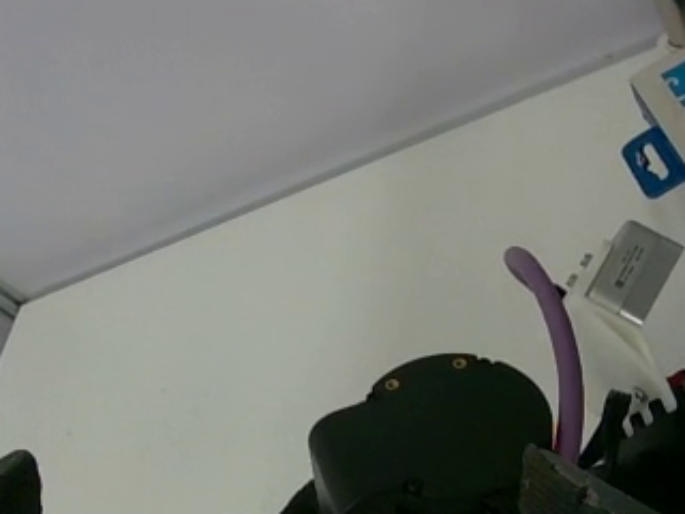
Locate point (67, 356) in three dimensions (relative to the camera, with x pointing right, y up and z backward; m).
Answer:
(-0.308, -0.111, -0.913)

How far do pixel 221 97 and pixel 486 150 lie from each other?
0.258 metres

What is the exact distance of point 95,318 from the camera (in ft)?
3.054

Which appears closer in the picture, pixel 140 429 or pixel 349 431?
pixel 349 431

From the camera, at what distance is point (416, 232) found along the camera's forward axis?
0.712m

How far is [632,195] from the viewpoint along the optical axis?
23.89 inches

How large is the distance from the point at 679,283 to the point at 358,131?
0.372 metres

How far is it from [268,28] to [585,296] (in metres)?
0.507

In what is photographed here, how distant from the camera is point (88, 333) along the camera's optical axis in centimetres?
92.0

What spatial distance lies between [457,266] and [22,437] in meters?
0.514

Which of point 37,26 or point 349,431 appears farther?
point 37,26

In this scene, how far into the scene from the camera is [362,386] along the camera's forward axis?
63.7 cm

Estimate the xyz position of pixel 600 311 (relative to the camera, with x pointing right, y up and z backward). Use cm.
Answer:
(9.5, -2.1, -31.6)

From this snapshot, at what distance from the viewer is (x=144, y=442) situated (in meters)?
0.743

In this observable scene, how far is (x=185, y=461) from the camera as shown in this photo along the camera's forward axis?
69.6 cm

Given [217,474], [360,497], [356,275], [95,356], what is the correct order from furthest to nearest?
[95,356] > [356,275] > [217,474] > [360,497]

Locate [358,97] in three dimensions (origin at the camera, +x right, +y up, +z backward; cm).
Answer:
(1.3, 14.5, -79.4)

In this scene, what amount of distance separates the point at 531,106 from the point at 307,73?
202mm

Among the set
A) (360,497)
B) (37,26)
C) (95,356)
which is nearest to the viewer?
(360,497)

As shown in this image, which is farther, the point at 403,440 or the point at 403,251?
the point at 403,251

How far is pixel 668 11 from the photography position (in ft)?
1.824

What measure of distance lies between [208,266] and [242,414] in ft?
0.698

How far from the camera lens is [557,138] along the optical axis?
687 mm
